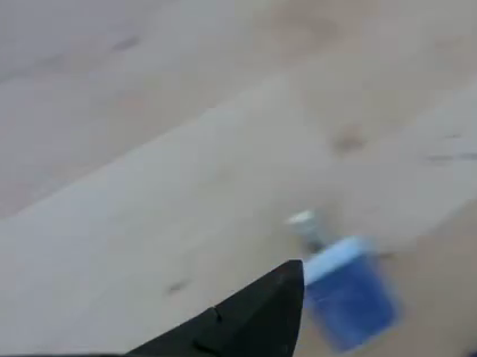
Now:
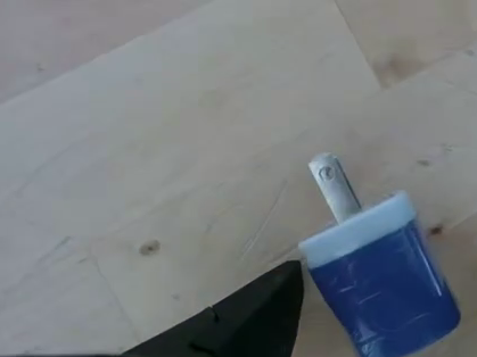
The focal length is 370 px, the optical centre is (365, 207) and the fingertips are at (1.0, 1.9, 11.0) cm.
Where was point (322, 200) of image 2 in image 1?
[300, 240]
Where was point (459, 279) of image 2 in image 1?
[407, 287]
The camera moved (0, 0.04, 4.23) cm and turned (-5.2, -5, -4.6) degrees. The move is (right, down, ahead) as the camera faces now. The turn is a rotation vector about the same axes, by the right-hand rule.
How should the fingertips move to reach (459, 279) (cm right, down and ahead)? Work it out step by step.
Same point in image 1: (407, 287)
Lens distortion: small
With the camera's turn undone = (407, 287) rotated by (5.2, 5, 4.6) degrees = (434, 258)
Parallax in x = 434 − 459 = -25 px
Pixels from centre = 434 − 365 = 69 px
Depth = (focal length × move right − pixels from centre × move ahead) ÷ parallax = (370 × 0 − 69 × 4.23) ÷ (-25) = (0 − 291.87) ÷ (-25) = -291.87 ÷ (-25) = 11.7 cm
Right of the camera = (x − centre x) × depth ÷ focal length = (459 − 365) × 11.7 ÷ 370 = 3.0 cm
Down from the camera = (y − centre y) × depth ÷ focal length = (279 − 207) × 11.7 ÷ 370 = 2.3 cm
From the fingertips = (right, down, depth) − fingertips = (3.0, 2.3, 11.7) − (1.0, 1.9, 11.0) = (2.0, 0.4, 0.7) cm
Is that point where the fingertips would close? maybe
